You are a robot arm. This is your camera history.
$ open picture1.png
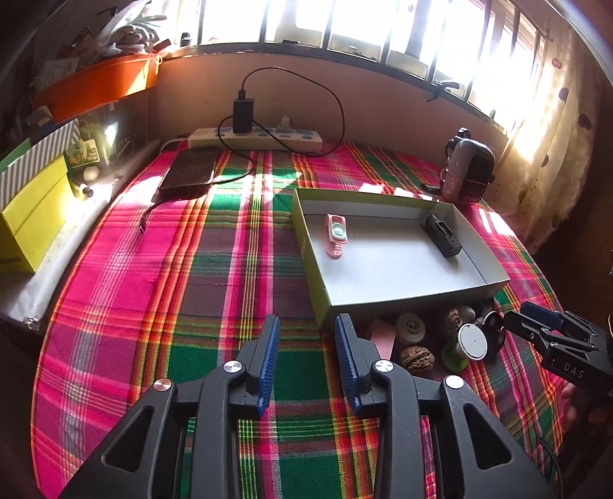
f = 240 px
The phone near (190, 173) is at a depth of 11.1in.
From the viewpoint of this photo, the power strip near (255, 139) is 14.9in away.
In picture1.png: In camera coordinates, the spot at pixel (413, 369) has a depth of 5.5in.
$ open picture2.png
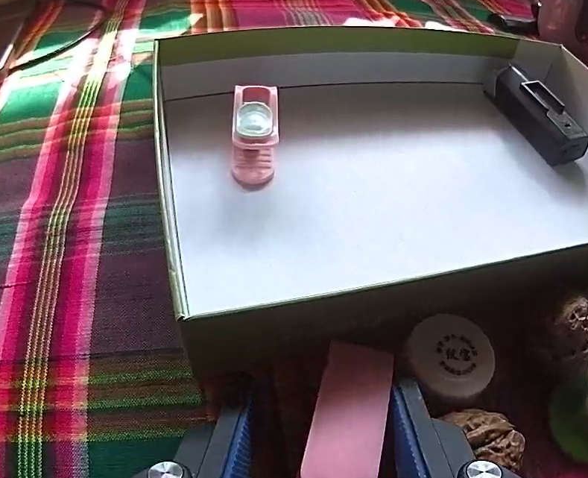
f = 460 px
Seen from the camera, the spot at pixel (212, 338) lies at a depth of 4.3in.
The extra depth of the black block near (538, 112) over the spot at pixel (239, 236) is 1.8in.
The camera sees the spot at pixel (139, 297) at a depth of 5.7in.
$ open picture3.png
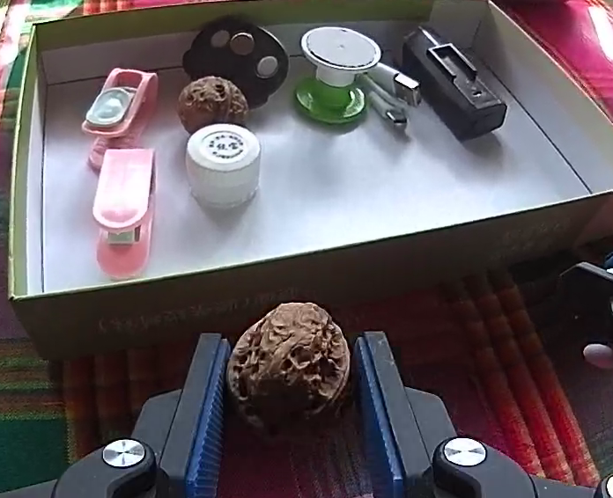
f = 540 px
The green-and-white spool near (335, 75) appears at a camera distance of 8.5in.
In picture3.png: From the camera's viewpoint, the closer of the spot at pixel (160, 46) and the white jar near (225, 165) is the white jar near (225, 165).
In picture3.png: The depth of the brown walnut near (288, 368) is 4.1in.
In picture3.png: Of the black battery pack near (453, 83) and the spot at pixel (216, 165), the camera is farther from the black battery pack near (453, 83).
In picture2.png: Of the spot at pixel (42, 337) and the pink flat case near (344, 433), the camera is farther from the spot at pixel (42, 337).
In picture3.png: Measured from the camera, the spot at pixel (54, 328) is 5.4in away.
